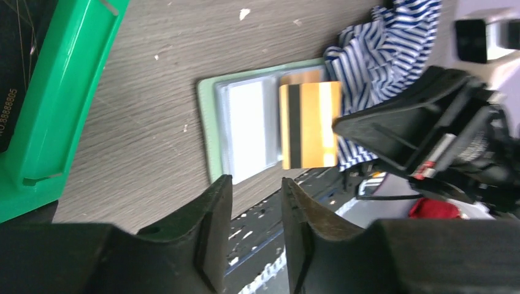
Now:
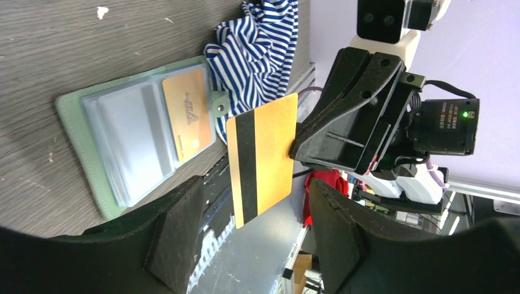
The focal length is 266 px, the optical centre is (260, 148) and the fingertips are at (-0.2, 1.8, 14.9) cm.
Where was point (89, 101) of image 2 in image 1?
[220, 86]
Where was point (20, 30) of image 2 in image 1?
[186, 27]
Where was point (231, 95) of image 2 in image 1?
[344, 100]
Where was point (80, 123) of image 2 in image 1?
[210, 104]
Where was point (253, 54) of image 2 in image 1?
[374, 61]
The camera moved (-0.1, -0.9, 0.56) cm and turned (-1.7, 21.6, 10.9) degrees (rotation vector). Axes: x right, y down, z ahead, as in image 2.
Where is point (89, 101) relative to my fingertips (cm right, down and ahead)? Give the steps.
Same point in image 1: (220, 86)
Lens distortion: small, but there's too little parallax to triangulate reliably
Estimated depth ≈ 17.5 cm
Right of the camera ≈ -11.4 cm
Down from the camera ≈ -3.2 cm
From the fingertips = (right, down, depth) − fingertips = (-11.4, -3.2, 17.5) − (-0.2, 1.8, 14.9) = (-11.2, -5.0, 2.6) cm
Between the fingers? no
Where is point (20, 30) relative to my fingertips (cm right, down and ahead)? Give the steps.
Same point in image 1: (186, 27)
Lens distortion: small
With the camera's turn undone = (186, 27) rotated by (1.7, -21.6, -10.9) degrees = (26, 19)
Parallax in y = 19 − 30 = -11 px
Pixels from centre = 19 − 148 = -129 px
Depth = (focal length × move down − pixels from centre × move ahead) / parallax = (266 × (-0.9) − (-129) × 0.56) / (-11) = (-239.4 − (-72.24)) / (-11) = -167.16 / (-11) = 15.2 cm
Right of the camera ≈ -13.9 cm
Down from the camera ≈ -6.8 cm
From the fingertips = (right, down, depth) − fingertips = (-13.9, -6.8, 15.2) − (-0.2, 1.8, 14.9) = (-13.7, -8.6, 0.3) cm
Between the fingers? no
